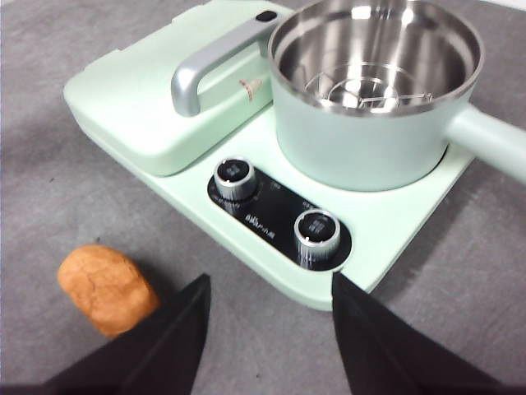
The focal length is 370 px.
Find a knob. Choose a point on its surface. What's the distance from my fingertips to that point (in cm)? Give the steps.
Where the fingertips would meet: pixel (272, 285), depth ≈ 12.3 cm
Knob: pixel (234, 174), depth ≈ 30.1 cm
Forward = object depth − fingertip depth = 30.1 − 12.3 = 17.8 cm
Right of the fingertips ≈ -2.9 cm
Down from the fingertips ≈ -4.7 cm
Total distance = √(forward² + right² + down²) = √(17.8² + (-2.9)² + (-4.7)²) = 18.6 cm
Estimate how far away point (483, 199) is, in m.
0.357
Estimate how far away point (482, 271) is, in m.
0.313
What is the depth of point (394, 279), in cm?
31.5
